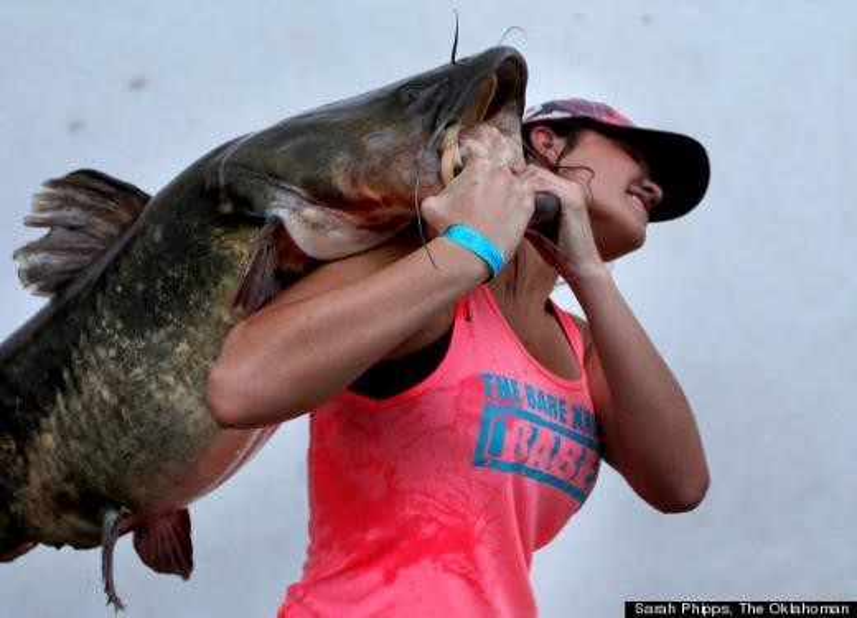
### So which is further, the teal wristband seen at (477, 246) or the pink baseball cap seen at (653, 145)? Tell me briefly.
Farther: the pink baseball cap

